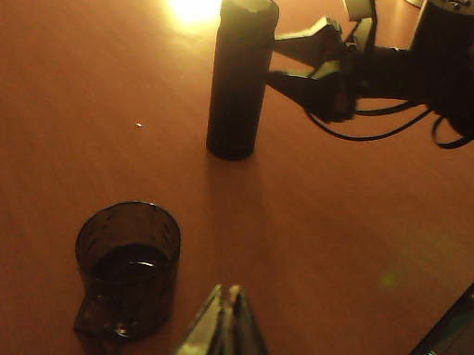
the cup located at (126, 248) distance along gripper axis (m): 0.220
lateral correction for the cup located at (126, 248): left
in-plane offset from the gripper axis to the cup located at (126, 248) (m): left: 0.121; down: 0.200
